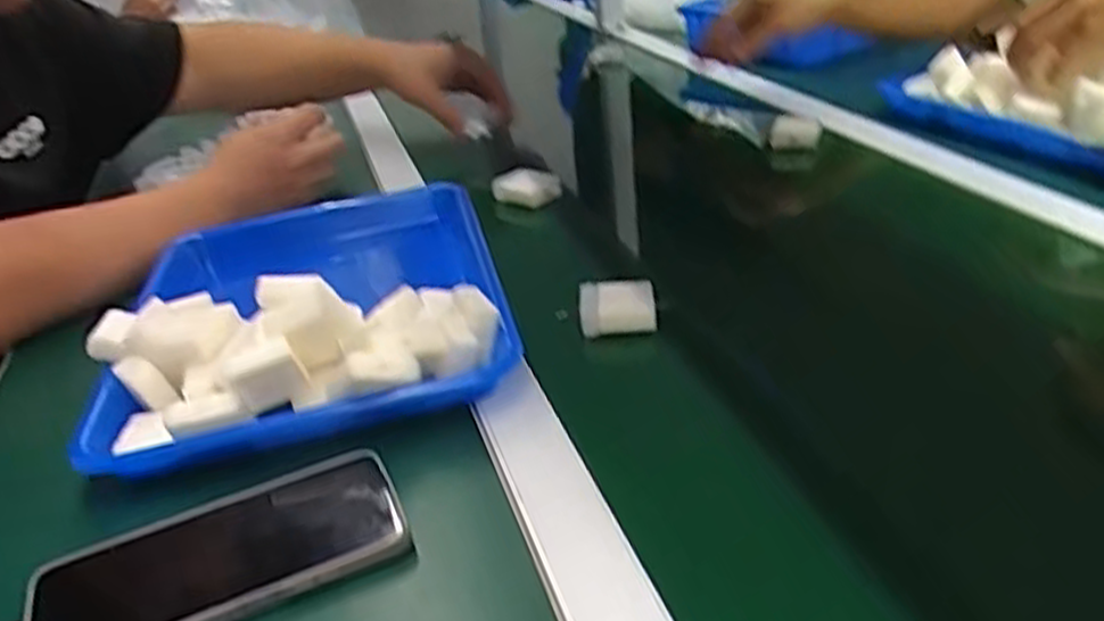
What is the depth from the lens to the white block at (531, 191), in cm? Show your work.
Edges: (491, 181), (561, 194)
Actual size parallel to the image plane ≈ 6.4 cm
Size in pixels = √((561 - 491)² + (194 - 181)²) = 71 px
Focal length ≈ 890 px
Distance from the camera = focal length × actual size / size in pixels = 890 × 6.4 / 71 = 80.2 cm
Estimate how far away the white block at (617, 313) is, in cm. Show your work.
Edges: (578, 309), (656, 309)
Actual size parallel to the image plane ≈ 5.0 cm
Size in pixels = 656 - 578 = 78 px
Distance from the camera = focal length × actual size / size in pixels = 890 × 5.0 / 78 = 57.1 cm
